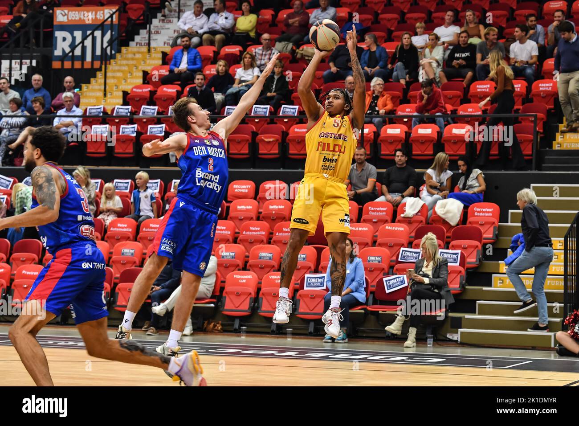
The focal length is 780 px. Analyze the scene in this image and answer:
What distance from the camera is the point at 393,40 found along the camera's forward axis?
18141 mm

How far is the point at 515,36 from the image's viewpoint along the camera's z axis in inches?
652

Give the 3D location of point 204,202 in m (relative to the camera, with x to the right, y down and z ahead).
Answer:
(-0.74, -0.09, 6.78)

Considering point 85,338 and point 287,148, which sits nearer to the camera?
point 85,338

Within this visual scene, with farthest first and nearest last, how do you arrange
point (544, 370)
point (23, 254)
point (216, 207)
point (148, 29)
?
point (148, 29)
point (23, 254)
point (544, 370)
point (216, 207)

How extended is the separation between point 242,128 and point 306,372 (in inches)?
345

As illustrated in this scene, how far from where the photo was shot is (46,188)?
559 cm

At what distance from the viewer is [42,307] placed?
18.1ft

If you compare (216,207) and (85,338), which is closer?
(85,338)

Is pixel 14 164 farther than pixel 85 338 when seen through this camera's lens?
Yes

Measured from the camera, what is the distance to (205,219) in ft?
22.2

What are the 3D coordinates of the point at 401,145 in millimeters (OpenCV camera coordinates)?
(2112, -1286, 14812)

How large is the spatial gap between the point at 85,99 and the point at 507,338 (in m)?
12.9

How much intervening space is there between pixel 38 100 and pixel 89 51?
12.9ft

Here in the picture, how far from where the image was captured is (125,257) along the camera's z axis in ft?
44.6

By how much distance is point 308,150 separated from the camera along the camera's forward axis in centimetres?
813

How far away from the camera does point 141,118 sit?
16531 millimetres

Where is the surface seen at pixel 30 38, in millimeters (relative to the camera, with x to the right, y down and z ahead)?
(-6775, -4573, 20469)

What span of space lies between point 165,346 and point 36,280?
1.43 m

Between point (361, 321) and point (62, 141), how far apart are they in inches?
287

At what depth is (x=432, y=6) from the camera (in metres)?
18.9

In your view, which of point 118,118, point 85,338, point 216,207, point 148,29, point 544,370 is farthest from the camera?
point 148,29

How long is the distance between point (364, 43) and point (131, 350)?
13556 millimetres
